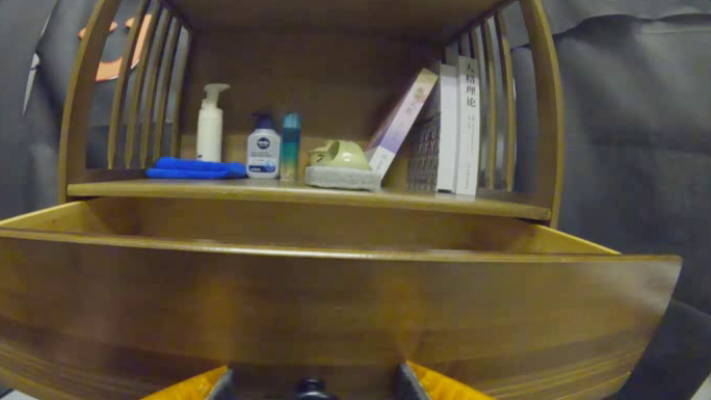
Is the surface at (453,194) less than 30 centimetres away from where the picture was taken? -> Nope.
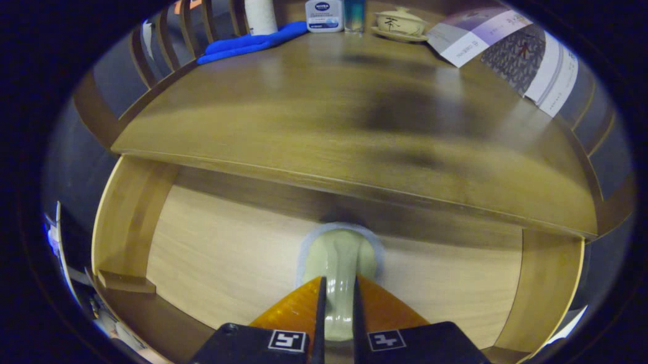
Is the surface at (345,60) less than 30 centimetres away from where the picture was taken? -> Yep.
